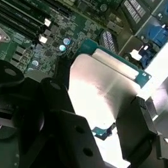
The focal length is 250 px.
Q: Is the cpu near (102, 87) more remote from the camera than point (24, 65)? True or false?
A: False
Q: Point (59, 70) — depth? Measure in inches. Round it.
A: Roughly 5 in
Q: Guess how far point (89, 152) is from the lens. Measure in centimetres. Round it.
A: Roughly 8 cm
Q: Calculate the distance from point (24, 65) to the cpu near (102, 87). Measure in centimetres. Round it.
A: Roughly 21 cm
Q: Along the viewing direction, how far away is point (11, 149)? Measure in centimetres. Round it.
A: Roughly 34 cm
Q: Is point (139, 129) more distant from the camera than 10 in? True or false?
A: False
